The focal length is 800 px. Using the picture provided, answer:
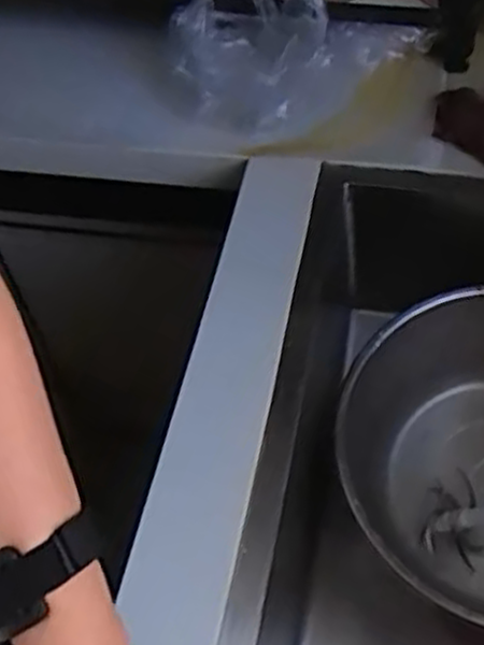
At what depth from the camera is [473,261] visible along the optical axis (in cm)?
78.0

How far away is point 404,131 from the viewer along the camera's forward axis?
777 millimetres

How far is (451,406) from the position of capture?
0.802 meters

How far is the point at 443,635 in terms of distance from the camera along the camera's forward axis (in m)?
0.736

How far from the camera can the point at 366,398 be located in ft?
2.704

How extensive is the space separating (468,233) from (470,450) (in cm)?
21.0

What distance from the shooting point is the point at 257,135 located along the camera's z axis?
0.776 m

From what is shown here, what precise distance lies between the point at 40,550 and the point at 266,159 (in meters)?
0.477

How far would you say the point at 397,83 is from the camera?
2.691 feet

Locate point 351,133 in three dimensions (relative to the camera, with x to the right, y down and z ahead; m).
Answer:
(0.109, -0.189, 0.777)

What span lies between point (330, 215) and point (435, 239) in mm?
114

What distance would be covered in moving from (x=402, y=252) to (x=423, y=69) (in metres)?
0.203

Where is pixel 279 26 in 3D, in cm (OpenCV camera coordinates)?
(3.8, -30.8, 80.5)

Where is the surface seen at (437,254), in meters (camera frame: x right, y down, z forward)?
(0.198, -0.070, 0.793)

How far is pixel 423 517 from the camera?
728 mm

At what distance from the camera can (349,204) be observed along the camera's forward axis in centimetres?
75.5

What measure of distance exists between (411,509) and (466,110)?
0.380 m
